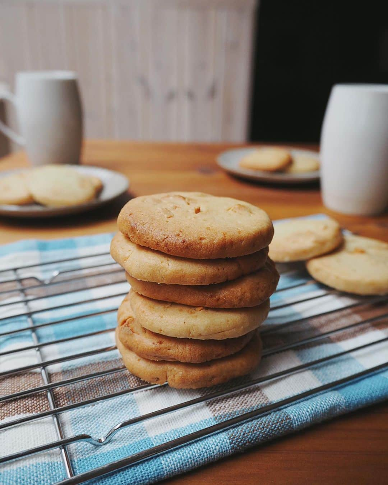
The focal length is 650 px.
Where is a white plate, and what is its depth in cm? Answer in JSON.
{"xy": [262, 176], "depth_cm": 92.5}
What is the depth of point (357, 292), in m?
0.612
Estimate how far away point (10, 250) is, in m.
0.694
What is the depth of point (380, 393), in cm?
49.0
